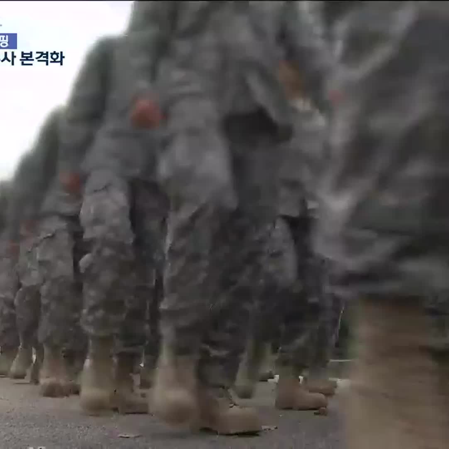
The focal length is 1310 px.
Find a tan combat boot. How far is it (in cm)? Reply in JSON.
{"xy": [175, 388], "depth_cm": 408.0}
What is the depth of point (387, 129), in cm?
281.7
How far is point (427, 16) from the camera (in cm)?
279.5
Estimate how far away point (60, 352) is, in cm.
603.6
